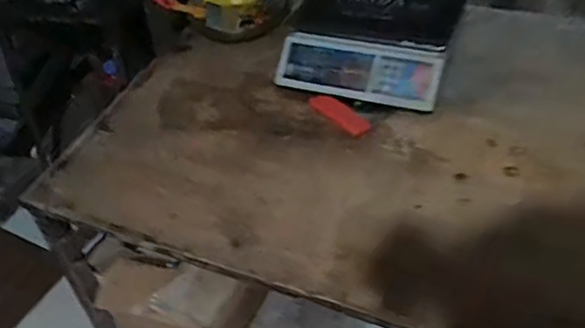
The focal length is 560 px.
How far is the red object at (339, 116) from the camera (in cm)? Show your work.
Opposite edges: (313, 96), (366, 133)
Actual size ≈ 12.2 cm
Apparent size = √((366 − 313)² + (133 − 96)²) = 65 px
Distance from the camera = focal length × actual size ÷ apparent size = 560 × 12.2 ÷ 65 = 105.1 cm
